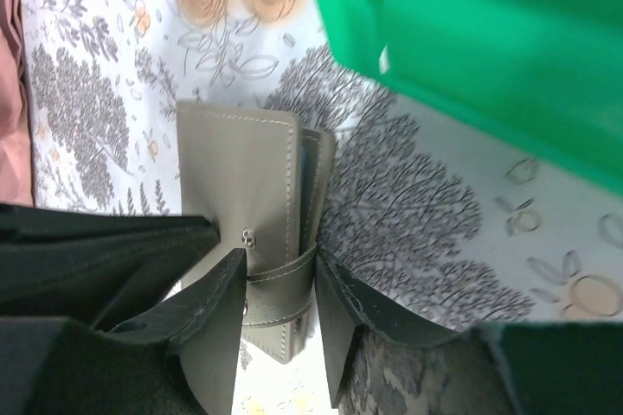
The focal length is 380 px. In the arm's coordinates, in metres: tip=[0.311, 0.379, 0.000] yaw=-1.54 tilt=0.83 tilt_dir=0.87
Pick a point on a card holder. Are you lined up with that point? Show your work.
Card holder: pixel (248, 189)
Going straight down, the gripper lands at: (281, 257)
Gap right in the picture ≈ -0.015 m
Gap up in the picture ≈ 0.026 m
Picture right, in the arm's axes = (cos(yaw), sin(yaw)) = (cos(-1.54), sin(-1.54)) = (0.031, -1.000)
Picture up, in the arm's axes = (-sin(yaw), cos(yaw)) = (1.000, 0.031)
Move = gap right × picture right + gap up × picture up = -0.015 × (0.031, -1.000) + 0.026 × (1.000, 0.031) = (0.026, 0.016) m
Target = tip + move = (0.311, 0.379) + (0.026, 0.016) = (0.337, 0.395) m
Distance to move = √(0.026² + 0.016²) = 0.031 m
Lined up (within 0.02 m)? 0.031 ≥ 0.02, so no
